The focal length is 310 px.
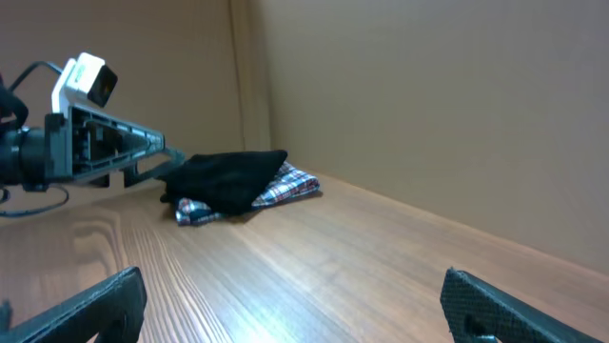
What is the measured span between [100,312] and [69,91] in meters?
0.309

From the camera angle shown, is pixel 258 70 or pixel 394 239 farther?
pixel 258 70

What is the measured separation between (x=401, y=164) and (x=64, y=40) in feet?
2.821

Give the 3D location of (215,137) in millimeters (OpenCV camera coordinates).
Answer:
(-286, -109, 1026)

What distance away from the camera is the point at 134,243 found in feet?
2.029

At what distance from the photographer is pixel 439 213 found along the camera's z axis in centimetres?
67.8

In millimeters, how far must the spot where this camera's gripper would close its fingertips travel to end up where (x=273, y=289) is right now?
411

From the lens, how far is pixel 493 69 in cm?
53.0

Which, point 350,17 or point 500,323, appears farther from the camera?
point 350,17

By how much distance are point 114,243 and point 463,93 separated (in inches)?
29.40

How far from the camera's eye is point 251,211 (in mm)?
736

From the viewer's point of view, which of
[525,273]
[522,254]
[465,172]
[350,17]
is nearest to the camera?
[525,273]

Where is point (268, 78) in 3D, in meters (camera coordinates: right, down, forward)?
(-0.114, -0.319, 1.072)

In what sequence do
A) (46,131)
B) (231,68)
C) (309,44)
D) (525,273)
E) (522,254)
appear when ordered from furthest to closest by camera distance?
1. (231,68)
2. (309,44)
3. (522,254)
4. (525,273)
5. (46,131)

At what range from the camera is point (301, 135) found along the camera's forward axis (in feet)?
3.301

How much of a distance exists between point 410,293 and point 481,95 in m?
0.372

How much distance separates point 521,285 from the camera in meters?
0.460

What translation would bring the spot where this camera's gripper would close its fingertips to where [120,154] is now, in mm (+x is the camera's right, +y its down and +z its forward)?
(-162, -49, 180)

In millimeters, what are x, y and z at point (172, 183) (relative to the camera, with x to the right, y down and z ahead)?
(-305, 31, 728)

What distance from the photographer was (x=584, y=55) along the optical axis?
0.437 metres

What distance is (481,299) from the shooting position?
3.02 inches

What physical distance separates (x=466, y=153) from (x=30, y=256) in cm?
86.7

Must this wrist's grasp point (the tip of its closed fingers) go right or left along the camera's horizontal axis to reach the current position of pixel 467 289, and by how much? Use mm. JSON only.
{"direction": "right", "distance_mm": 45}

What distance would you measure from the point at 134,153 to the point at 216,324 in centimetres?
26.1

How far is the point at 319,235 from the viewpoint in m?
0.619

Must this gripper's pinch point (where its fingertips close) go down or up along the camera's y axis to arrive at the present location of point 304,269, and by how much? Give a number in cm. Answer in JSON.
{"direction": "down", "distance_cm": 13.1}
